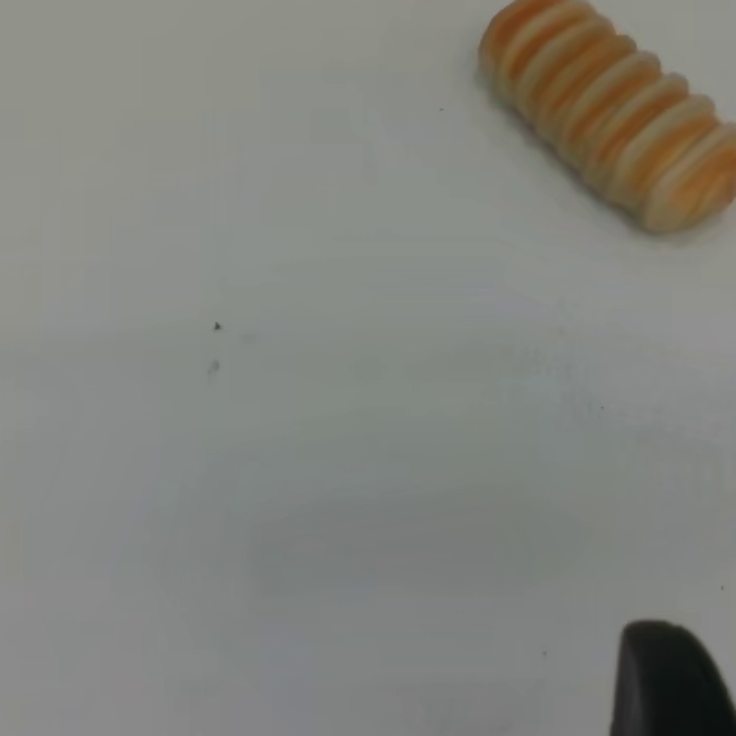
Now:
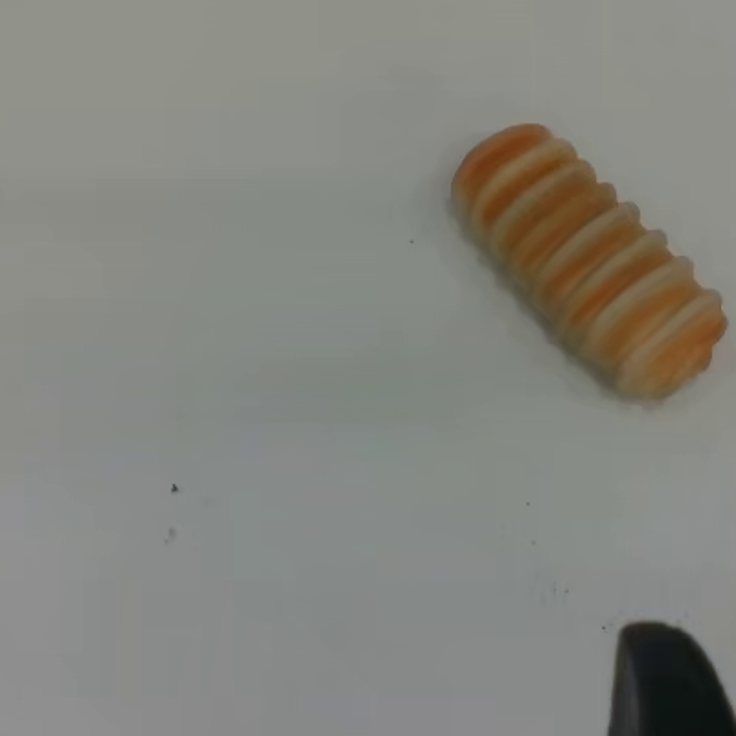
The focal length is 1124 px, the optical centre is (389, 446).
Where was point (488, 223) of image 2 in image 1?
[514, 78]
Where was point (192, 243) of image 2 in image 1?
[232, 117]
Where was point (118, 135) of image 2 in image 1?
[161, 28]
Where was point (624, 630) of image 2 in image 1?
[660, 438]
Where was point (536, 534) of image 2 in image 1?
[570, 358]
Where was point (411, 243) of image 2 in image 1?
[440, 111]
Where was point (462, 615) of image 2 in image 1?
[501, 431]
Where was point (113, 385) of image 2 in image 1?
[159, 240]
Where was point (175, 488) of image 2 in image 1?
[217, 326]
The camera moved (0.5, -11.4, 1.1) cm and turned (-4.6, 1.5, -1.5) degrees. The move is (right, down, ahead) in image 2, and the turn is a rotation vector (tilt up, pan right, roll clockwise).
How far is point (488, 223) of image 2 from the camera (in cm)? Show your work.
In image 1: (514, 78)
Lens distortion: small
With the camera's turn undone = (514, 78) rotated by (4.6, -1.5, 1.5) degrees = (499, -21)
Shift in y = -21 - 223 = -244 px
Pixels from centre = -21 - 446 = -467 px
Depth = (focal length * move down - pixels from centre * move ahead) / shift = (1124 * (-11.4) - (-467) * 1.1) / (-244) = (-12813.6 - (-513.7)) / (-244) = -12299.9 / (-244) = 50.4 cm
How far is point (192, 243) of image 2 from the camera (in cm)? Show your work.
In image 1: (232, 117)
Lens distortion: small
With the camera's turn undone = (232, 117) rotated by (4.6, -1.5, 1.5) degrees = (207, 10)
Shift in y = 10 - 243 = -233 px
Pixels from centre = 10 - 446 = -436 px
Depth = (focal length * move down - pixels from centre * move ahead) / shift = (1124 * (-11.4) - (-436) * 1.1) / (-233) = (-12813.6 - (-479.6)) / (-233) = -12334 / (-233) = 52.9 cm
